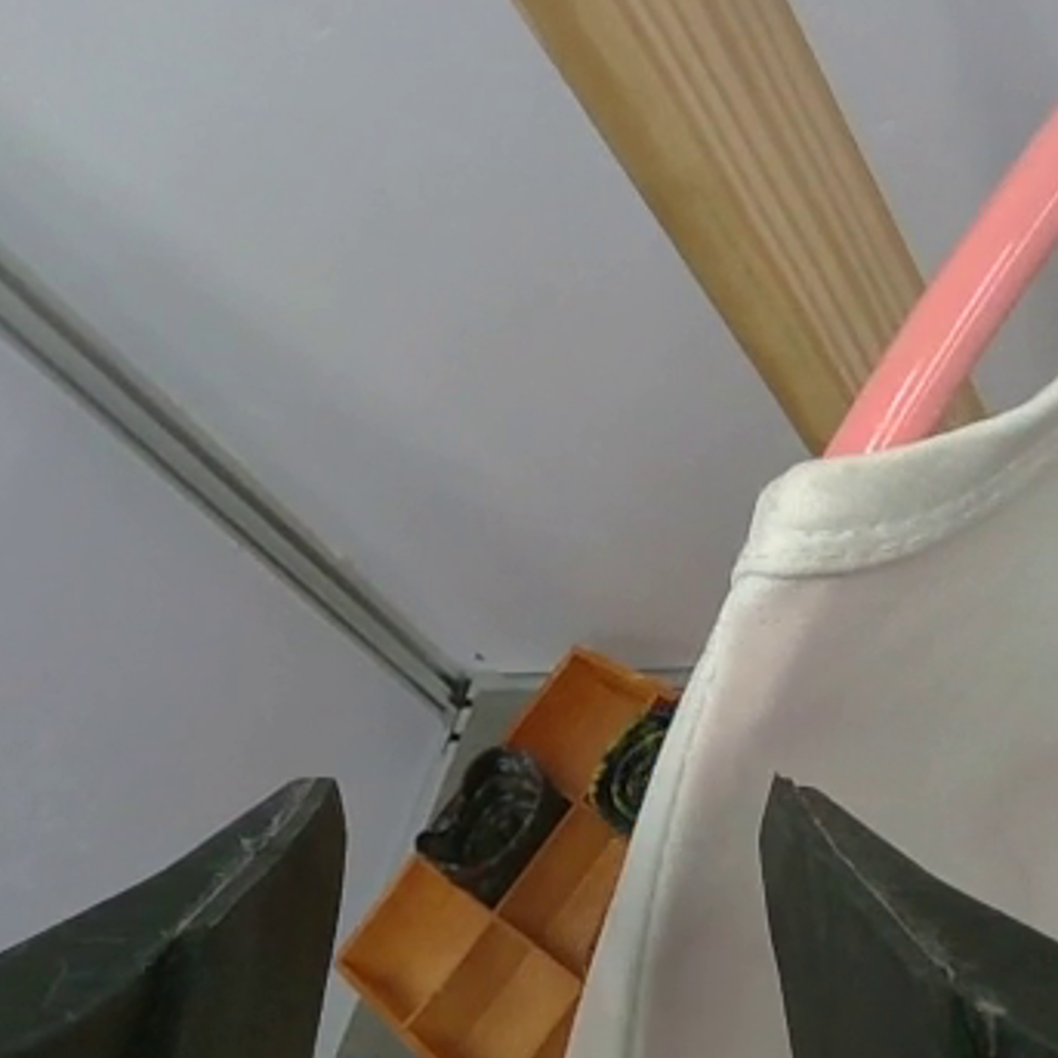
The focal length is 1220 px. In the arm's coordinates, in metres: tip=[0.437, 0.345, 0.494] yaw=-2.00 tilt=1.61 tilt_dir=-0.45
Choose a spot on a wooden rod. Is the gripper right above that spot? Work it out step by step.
Wooden rod: at (667, 29)
Where the gripper would land: (624, 885)
Error right in the picture ≈ 0.040 m
Error up in the picture ≈ 0.128 m
Picture right, in the arm's axes = (cos(yaw), sin(yaw)) = (cos(-2.00), sin(-2.00)) = (-0.416, -0.909)
Picture up, in the arm's axes = (-sin(yaw), cos(yaw)) = (0.909, -0.416)
Move = error right × picture right + error up × picture up = 0.040 × (-0.416, -0.909) + 0.128 × (0.909, -0.416) = (0.100, -0.090) m
Target = tip + move = (0.437, 0.345) + (0.100, -0.090) = (0.537, 0.255) m
Length of the move = √(0.100² + (-0.090)²) = 0.135 m
Lined up (within 0.02 m)? 0.135 ≥ 0.02, so no
